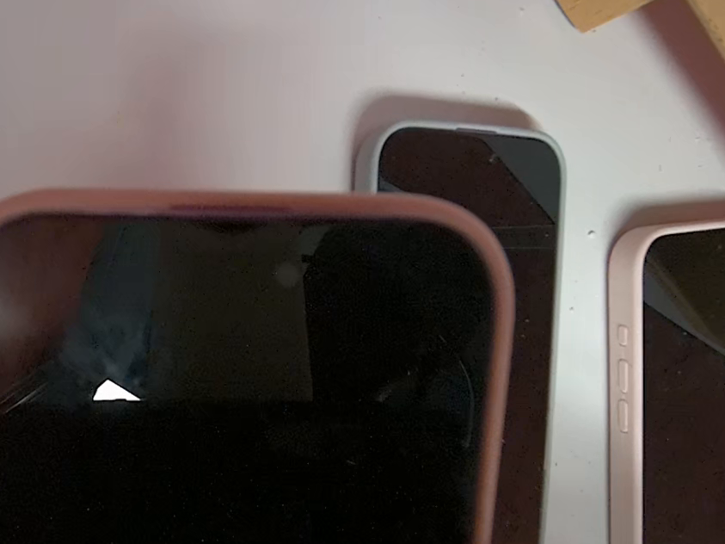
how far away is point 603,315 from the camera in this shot 9.8 inches
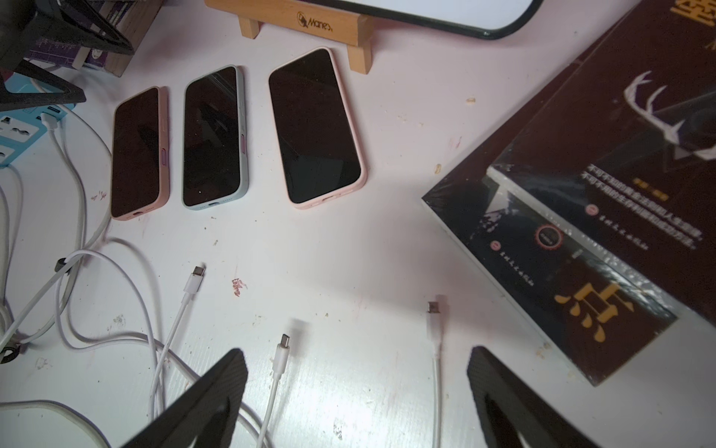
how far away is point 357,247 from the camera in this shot 8.3 inches
